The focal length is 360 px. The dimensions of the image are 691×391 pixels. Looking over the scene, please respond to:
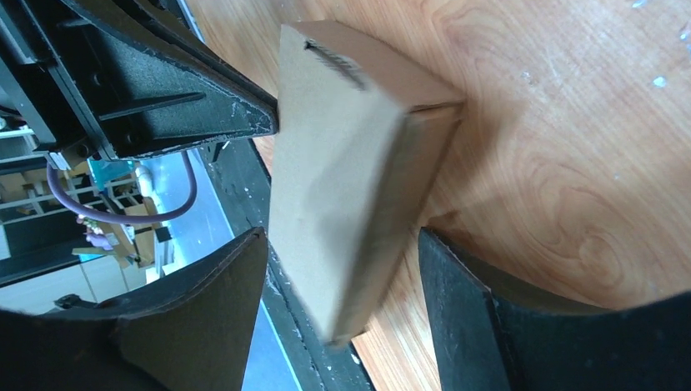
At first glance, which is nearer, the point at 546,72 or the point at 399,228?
the point at 546,72

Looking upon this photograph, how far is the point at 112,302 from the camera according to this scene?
0.246 feet

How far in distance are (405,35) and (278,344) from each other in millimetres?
297

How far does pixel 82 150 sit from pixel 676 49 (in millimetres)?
216

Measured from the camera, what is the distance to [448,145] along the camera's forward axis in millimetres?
130

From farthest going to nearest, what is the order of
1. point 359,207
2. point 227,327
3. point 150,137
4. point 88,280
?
point 88,280
point 150,137
point 359,207
point 227,327

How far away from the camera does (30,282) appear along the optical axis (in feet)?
10.886

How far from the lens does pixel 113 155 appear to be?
17.1cm

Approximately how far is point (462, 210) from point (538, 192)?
3.0 centimetres

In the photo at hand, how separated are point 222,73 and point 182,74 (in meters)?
0.018

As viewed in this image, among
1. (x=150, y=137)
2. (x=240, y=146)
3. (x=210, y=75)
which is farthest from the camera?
(x=240, y=146)

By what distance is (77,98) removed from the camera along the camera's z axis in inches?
6.12

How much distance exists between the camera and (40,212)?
143.30 inches

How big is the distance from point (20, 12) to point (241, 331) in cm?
14.7

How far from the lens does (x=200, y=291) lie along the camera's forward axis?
82mm

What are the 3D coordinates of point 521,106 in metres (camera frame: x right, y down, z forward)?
(0.053, -0.027, 0.107)

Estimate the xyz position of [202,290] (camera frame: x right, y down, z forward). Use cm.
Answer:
(-3.3, 2.2, 8.3)

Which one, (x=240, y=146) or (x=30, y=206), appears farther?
(x=30, y=206)

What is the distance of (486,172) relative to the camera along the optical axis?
12.2 cm

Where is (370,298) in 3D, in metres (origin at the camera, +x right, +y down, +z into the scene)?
(0.011, 0.047, 0.165)

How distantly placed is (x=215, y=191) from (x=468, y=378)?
1.087 feet

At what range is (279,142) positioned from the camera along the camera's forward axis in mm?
176

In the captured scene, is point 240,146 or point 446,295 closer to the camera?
point 446,295
